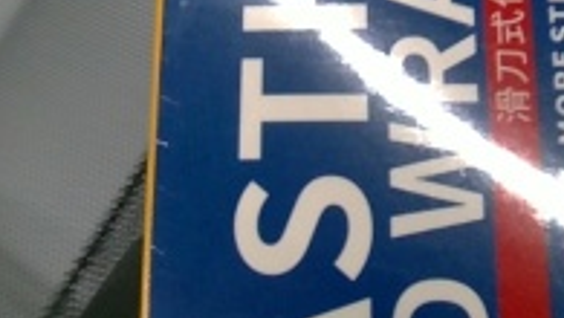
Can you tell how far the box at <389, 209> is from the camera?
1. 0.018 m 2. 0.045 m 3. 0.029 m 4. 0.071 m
4.
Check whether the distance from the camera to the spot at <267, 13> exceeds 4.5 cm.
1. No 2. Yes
2.
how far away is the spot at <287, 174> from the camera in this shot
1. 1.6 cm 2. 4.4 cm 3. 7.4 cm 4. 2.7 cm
3.
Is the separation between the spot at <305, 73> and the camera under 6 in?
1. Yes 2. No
1.
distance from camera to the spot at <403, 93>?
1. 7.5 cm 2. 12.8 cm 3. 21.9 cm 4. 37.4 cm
1.
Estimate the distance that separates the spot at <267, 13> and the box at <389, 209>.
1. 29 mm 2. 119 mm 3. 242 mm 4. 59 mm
1.
